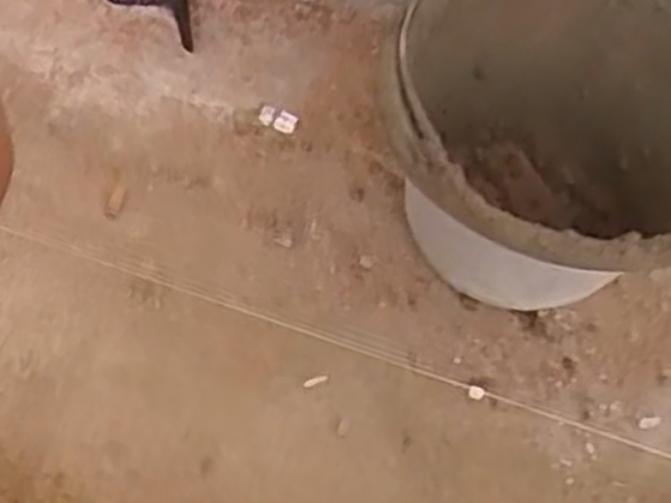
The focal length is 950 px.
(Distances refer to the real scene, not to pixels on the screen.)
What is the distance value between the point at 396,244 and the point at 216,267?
14.3 centimetres

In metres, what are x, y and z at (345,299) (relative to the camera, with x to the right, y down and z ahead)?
(0.006, 0.037, 0.732)

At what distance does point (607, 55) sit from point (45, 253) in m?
0.446

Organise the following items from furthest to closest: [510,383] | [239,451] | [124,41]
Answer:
1. [124,41]
2. [510,383]
3. [239,451]

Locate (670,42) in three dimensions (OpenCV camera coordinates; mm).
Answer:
(229, -144, 705)

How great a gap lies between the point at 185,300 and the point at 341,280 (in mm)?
130

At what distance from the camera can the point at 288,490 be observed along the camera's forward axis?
63.8cm

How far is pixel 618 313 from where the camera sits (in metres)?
0.774

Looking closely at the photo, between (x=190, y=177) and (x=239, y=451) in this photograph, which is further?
(x=190, y=177)

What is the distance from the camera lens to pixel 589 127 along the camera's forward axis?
767 millimetres

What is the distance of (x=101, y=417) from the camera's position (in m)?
0.655

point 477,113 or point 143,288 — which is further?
point 477,113

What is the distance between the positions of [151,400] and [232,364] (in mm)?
62

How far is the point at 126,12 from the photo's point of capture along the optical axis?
91.0 cm

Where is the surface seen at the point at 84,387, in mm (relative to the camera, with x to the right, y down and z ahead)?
(-180, 98, 667)

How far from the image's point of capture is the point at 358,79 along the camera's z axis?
0.840 metres

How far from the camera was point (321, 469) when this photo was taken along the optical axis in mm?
646

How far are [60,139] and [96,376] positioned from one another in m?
0.238

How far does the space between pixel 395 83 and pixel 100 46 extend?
0.353 meters

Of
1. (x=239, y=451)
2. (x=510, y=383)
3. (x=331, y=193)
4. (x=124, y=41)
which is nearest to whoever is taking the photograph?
(x=239, y=451)

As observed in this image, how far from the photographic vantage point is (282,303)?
2.347ft

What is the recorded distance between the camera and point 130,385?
666 millimetres
